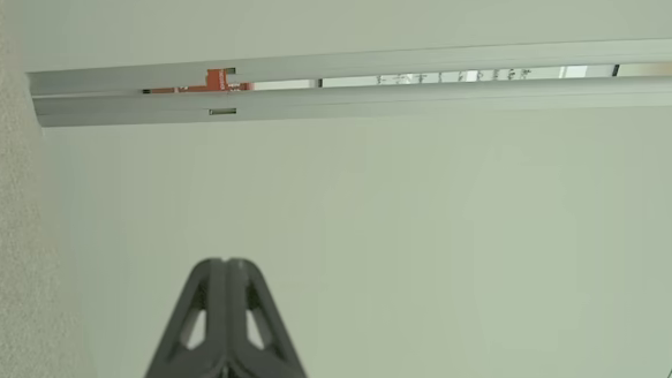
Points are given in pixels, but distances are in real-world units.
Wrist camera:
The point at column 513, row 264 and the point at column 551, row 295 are 9.3 centimeters apart.
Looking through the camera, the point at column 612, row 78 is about 77.6 centimeters away.
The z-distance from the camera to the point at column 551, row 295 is 93.3 centimeters.
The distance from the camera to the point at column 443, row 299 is 91.2 centimeters.
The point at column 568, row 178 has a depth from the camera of 84.0 centimeters.
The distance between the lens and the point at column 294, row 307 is 87.4 centimeters.
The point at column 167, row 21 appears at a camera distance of 66.1 centimeters.
